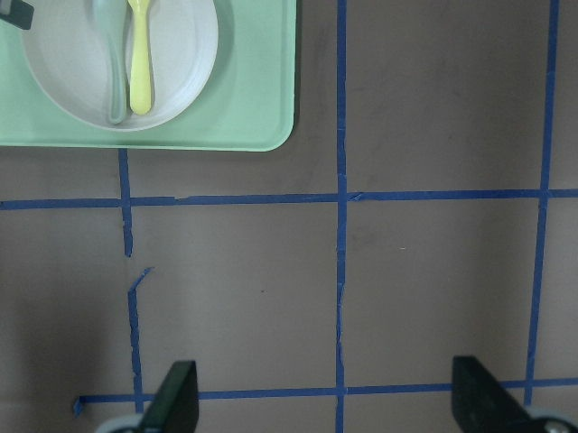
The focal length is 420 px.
To be level with the plate @ [65, 49], the gripper must still advance 31 centimetres.
The lateral move that lines the hand up with the plate @ [65, 49] is 26 centimetres left.
Aligning the fingers with the plate @ [65, 49], as seen in the wrist camera, takes a vertical move of 21 centimetres up.
